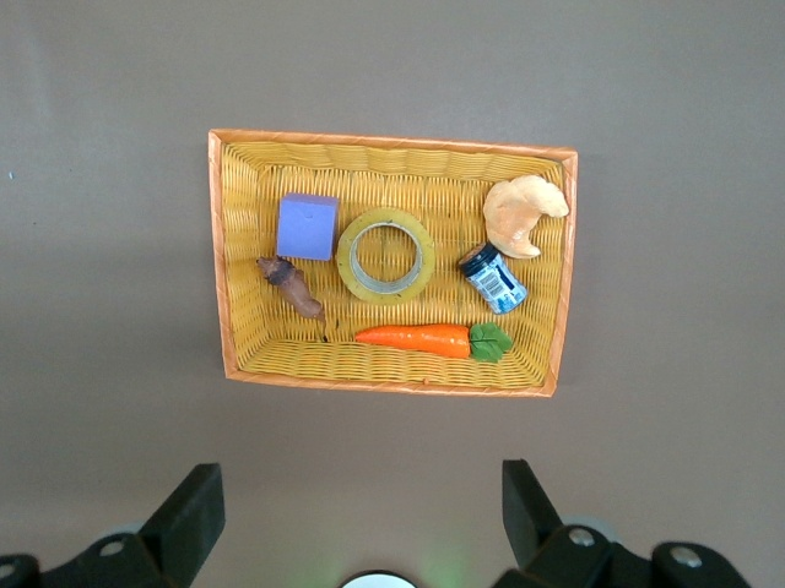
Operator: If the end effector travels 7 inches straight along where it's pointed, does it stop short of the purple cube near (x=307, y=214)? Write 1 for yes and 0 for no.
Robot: 1
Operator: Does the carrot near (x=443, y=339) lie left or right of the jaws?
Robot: Right
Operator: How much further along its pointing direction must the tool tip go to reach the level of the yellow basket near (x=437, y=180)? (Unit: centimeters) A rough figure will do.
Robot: ~41 centimeters
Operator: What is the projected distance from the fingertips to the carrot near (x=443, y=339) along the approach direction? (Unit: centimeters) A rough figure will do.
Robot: ~41 centimeters
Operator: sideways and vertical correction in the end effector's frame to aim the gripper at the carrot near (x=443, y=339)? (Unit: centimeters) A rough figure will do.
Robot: 7 centimeters right; 4 centimeters down
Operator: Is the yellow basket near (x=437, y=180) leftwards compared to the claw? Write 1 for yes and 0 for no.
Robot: 0
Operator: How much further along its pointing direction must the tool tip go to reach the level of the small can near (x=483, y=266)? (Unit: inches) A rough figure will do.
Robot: ~15 inches
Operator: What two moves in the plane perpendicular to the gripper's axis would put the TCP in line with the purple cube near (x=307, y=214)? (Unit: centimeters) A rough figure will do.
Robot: 8 centimeters left; 11 centimeters up
